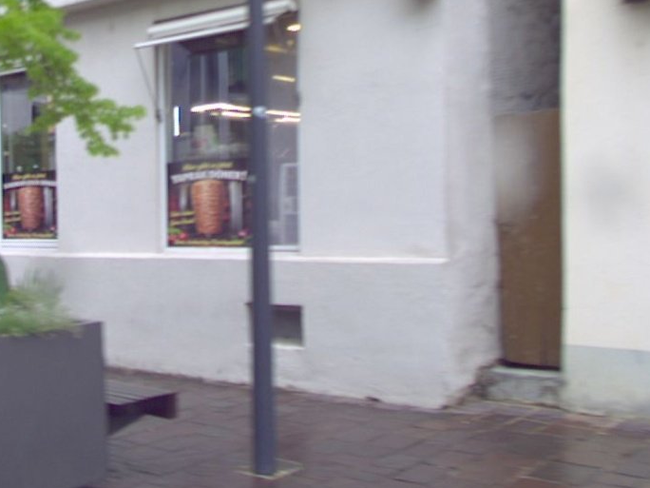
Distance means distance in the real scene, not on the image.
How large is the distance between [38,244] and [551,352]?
16.6ft

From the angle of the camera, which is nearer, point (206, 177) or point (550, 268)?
point (550, 268)

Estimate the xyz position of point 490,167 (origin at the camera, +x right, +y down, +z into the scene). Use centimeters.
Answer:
(117, -54, 727)

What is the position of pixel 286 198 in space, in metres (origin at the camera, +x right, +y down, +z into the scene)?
(-0.33, -0.37, 7.90)

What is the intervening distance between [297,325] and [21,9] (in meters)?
4.16

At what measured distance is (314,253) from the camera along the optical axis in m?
7.50

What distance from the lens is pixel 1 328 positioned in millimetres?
4450

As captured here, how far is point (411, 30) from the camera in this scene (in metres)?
7.03

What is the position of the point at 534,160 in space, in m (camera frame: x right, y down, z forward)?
(1.45, -0.58, 7.14)

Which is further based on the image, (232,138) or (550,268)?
(232,138)

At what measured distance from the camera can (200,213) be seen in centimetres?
820

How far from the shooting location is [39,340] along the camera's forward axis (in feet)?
14.8

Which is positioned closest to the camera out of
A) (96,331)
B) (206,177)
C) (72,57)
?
(96,331)

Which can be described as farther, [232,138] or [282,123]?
[232,138]

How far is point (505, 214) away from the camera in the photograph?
7.32 meters

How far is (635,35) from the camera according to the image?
6.46 m

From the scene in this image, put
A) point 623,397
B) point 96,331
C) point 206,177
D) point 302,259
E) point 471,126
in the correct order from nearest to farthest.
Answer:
point 96,331 < point 623,397 < point 471,126 < point 302,259 < point 206,177

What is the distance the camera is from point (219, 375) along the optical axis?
792 centimetres

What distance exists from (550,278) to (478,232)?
0.58 metres

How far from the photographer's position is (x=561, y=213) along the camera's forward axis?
7.03 m

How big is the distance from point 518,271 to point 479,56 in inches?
60.6

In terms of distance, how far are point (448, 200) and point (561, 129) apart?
935 mm

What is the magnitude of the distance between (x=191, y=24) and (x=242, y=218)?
5.49ft
